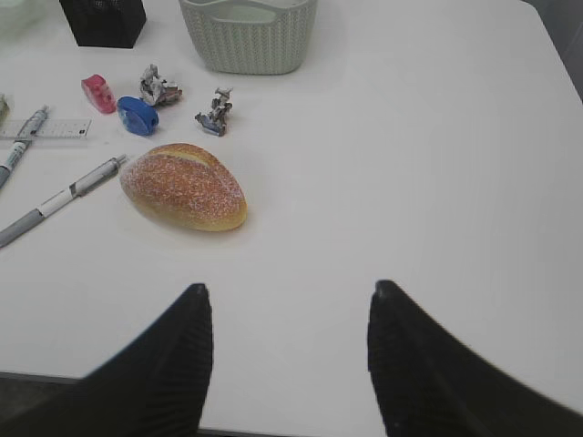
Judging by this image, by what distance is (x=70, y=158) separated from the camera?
17.86 inches

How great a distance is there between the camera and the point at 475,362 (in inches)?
3.13

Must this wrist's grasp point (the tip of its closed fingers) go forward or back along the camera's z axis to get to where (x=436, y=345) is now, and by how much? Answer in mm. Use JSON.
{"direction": "back", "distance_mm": 36}

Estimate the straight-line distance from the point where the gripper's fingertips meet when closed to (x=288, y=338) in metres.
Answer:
0.233

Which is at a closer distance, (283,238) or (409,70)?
(283,238)

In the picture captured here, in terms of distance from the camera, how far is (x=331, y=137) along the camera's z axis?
1.556 ft

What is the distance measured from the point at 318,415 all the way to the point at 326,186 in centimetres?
20.5

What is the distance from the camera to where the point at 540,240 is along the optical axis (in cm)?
39.6

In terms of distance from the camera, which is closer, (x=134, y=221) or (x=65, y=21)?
(x=134, y=221)

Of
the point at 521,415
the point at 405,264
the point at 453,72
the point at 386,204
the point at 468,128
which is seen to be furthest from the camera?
the point at 453,72

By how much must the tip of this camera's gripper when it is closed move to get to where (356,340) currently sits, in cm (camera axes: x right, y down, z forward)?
(4.9, 8.0, 21.9)

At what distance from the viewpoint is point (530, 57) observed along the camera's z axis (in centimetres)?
56.0

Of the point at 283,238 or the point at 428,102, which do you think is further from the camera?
the point at 428,102

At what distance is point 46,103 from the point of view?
50.5cm

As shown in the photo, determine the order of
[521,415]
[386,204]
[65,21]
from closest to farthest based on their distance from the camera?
[521,415] → [386,204] → [65,21]

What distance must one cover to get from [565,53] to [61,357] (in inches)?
29.38

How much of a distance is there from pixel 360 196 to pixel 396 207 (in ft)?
0.116

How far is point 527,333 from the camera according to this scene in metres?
0.344

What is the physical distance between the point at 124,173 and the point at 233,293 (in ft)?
0.464

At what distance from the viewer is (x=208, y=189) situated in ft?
1.184

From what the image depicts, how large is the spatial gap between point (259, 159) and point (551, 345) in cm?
29.8

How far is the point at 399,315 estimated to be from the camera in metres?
0.096

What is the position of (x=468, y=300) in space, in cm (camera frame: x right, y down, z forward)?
(14.1, 7.9, 36.1)

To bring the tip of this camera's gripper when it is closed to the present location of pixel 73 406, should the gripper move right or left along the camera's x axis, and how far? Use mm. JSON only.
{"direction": "left", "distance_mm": 31}

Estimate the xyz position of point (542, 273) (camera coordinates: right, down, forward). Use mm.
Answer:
(208, 60, 376)

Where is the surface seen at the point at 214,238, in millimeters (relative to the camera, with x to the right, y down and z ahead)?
(-70, 33, 396)

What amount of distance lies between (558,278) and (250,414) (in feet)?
0.889
